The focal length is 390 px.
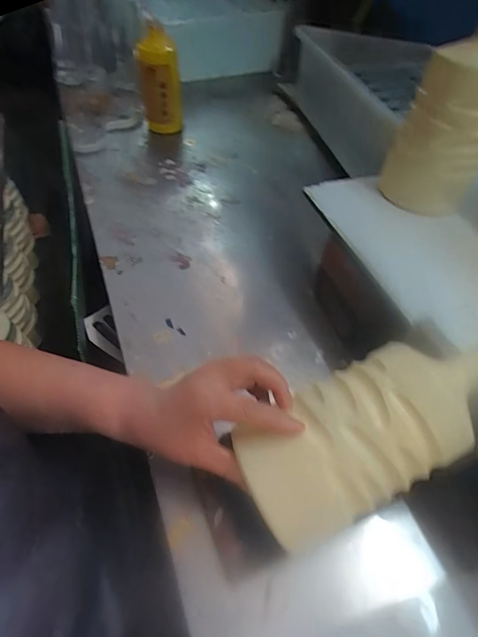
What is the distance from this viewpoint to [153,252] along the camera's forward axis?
603 millimetres

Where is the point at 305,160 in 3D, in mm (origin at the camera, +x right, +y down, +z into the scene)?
(133, -318, 776)

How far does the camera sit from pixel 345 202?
1.771 feet

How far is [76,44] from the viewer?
81.7 centimetres

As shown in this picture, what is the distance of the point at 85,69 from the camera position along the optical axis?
828 millimetres

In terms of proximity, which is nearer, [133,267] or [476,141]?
[476,141]

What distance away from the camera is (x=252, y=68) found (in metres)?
0.929

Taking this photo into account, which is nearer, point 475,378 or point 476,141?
point 475,378

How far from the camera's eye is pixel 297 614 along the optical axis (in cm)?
34.9

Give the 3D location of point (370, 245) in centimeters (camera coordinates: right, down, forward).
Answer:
(18.5, -10.2, 54.0)

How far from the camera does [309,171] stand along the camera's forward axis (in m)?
0.757

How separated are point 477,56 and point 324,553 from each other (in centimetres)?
53.5

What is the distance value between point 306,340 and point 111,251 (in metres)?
0.327

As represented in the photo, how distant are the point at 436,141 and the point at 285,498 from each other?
1.414 ft

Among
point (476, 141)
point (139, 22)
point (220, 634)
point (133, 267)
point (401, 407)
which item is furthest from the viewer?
point (139, 22)

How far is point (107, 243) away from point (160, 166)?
0.217m

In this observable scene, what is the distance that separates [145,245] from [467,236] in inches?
17.81

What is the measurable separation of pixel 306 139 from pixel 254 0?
25.9cm

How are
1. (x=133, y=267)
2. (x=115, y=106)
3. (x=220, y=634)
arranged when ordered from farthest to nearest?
(x=115, y=106) > (x=133, y=267) > (x=220, y=634)

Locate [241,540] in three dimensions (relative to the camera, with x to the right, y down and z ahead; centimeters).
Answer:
(0.3, 22.0, 38.1)

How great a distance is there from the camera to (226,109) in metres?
0.852

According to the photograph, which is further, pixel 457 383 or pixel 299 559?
pixel 299 559

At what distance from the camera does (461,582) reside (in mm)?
365
